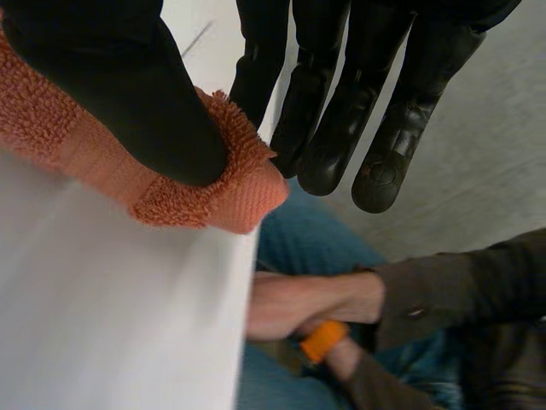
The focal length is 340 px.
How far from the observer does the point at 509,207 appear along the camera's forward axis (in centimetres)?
94.8

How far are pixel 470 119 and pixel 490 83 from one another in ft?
0.30

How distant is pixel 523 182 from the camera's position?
2.936 ft

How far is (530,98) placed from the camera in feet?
2.57

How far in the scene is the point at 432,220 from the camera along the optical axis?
106.2cm

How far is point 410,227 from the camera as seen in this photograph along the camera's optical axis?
3.632 ft

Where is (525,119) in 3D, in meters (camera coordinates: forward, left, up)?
(0.809, -0.622, 0.202)

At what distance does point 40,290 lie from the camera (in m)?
0.16

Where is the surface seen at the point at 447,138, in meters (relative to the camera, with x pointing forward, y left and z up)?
(0.898, -0.477, 0.170)

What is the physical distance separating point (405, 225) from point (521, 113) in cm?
45.0

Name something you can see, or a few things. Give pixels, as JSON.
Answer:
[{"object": "person", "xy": [315, 302]}]

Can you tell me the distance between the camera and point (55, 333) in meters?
0.16

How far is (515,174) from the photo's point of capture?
0.89 m
